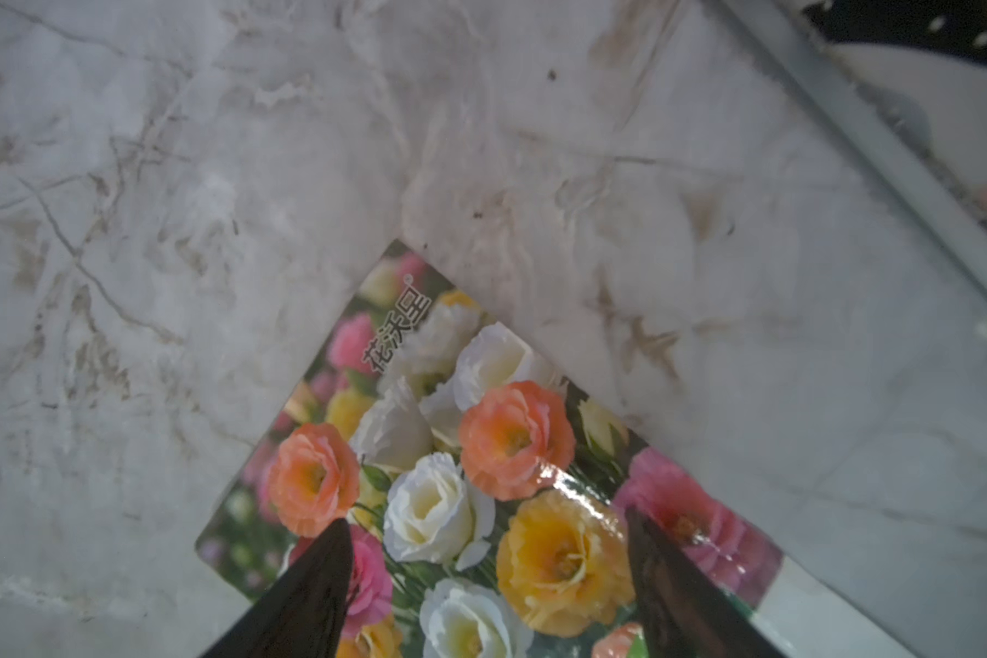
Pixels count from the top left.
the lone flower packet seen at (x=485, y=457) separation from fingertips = 0.019 metres.
